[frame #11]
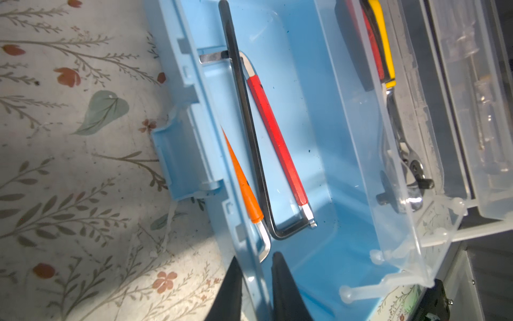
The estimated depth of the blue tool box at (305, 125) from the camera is 203 millimeters.
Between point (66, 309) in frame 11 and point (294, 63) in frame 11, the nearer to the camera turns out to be point (66, 309) in frame 11.
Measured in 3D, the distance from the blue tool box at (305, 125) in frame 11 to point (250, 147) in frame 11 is 79 millimeters.
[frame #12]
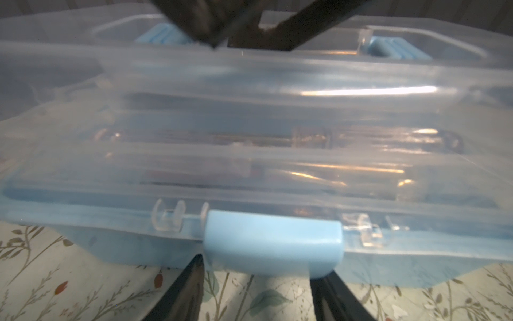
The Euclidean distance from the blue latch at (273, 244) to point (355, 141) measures 46 millimeters.
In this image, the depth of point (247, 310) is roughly 114 millimeters.
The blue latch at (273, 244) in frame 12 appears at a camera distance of 62 millimeters.
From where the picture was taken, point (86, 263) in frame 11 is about 107 millimeters away.
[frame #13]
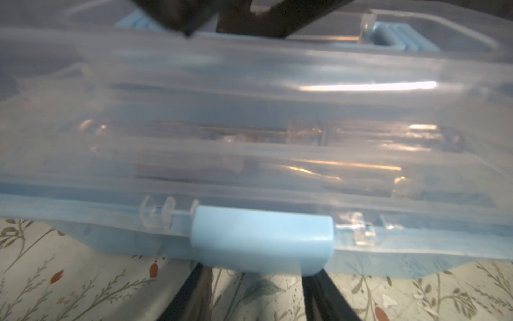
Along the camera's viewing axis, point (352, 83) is 62 millimeters out.
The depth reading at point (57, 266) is 124 millimeters.
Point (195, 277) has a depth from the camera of 72 millimeters.
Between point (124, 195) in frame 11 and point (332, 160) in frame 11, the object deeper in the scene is point (332, 160) in frame 11.
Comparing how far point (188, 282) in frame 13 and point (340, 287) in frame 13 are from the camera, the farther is point (340, 287) in frame 13.
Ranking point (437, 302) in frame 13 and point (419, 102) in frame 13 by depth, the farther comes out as point (437, 302) in frame 13.
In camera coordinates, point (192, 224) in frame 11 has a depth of 138 millimeters.
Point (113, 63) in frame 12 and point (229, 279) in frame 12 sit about 129 millimeters from each other.
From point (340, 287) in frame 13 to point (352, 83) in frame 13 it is 124 millimeters.
